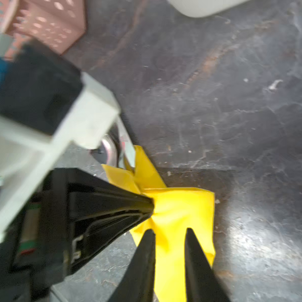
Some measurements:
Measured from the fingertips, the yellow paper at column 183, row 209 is 0.054 metres away.
